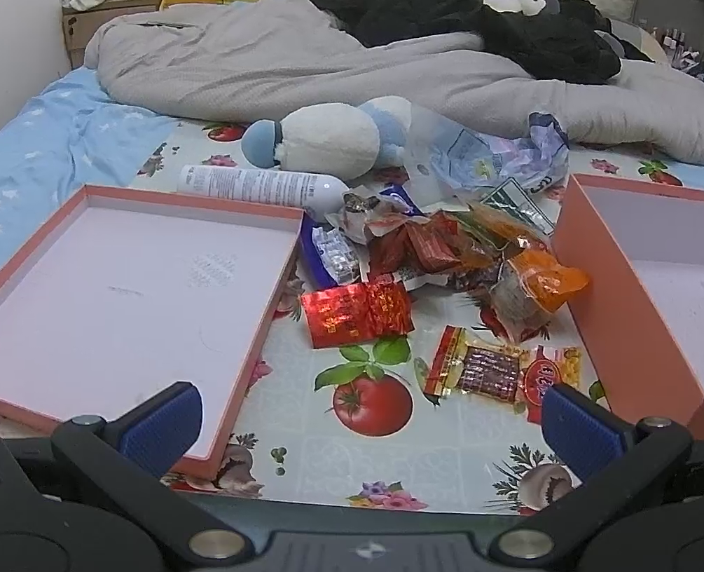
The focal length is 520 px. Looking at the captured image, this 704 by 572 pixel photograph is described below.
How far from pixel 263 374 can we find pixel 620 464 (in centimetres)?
40.7

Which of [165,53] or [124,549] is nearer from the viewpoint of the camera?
[124,549]

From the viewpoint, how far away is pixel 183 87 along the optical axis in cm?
86.4

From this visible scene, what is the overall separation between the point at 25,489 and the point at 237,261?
52.4 centimetres

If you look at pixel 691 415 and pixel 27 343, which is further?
pixel 27 343

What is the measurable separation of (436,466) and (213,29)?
3.511 feet

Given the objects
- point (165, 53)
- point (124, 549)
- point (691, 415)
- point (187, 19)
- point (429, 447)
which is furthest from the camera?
point (187, 19)

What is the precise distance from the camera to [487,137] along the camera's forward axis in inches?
32.14

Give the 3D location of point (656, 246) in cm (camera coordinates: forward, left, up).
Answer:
(61.9, -40.8, 5.1)

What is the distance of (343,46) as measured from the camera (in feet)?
3.31

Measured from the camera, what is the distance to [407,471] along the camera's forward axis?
0.40 meters

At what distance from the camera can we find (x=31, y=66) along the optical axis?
58.47 inches

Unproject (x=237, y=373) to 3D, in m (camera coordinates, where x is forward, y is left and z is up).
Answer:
(0.458, 0.103, -0.079)

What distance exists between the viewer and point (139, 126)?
83.9 cm

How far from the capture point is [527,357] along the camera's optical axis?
0.49 metres

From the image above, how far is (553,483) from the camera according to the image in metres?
0.39

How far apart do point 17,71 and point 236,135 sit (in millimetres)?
1217
